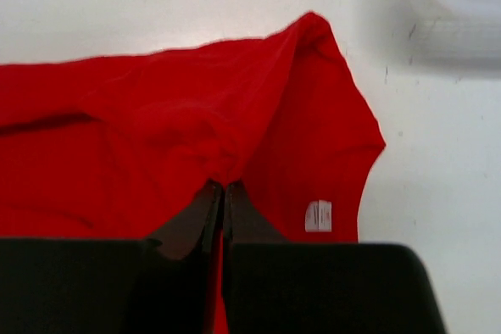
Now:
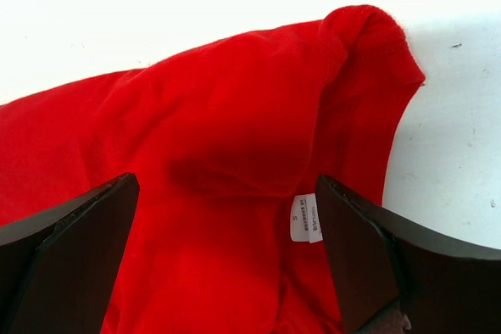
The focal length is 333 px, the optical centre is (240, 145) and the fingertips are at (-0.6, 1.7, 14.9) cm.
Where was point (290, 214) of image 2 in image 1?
[305, 213]
